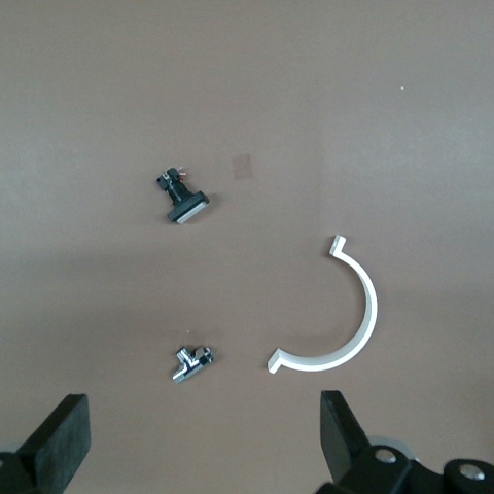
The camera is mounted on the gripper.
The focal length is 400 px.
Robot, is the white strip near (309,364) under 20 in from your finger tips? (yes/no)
yes
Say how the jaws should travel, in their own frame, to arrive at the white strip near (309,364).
right 4.3 in, then down 4.5 in, then forward 13.4 in
